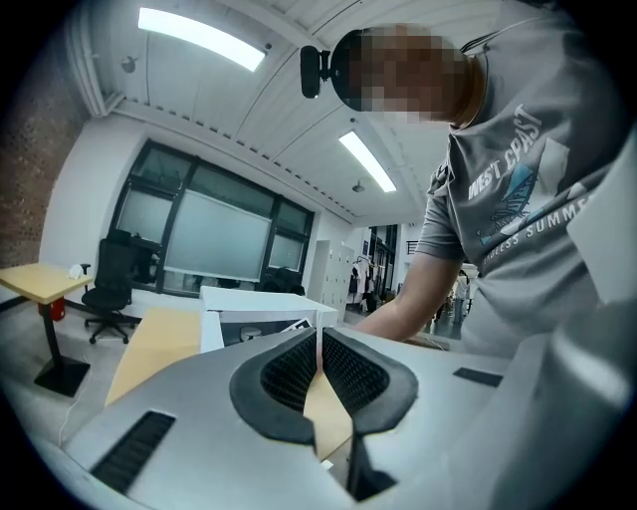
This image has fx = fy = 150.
Camera-to-pixel column 226, row 291 range?
Roughly 0.5 meters.

Pixel column 336, row 176 is how far from the camera?
Depth: 2.6 meters.

Can you tell how far pixel column 185, row 189 is from the camera?
It's roughly 1.9 meters from the lens.

Please tell me the depth of pixel column 350, row 161 as seen from the camera.
Roughly 2.2 meters from the viewpoint.

What depth does the camera see pixel column 249, row 209 at?
About 2.7 meters.

I need to know which is nearer the camera, pixel column 228, row 179 or pixel column 412, row 138.
The nearer one is pixel column 412, row 138.

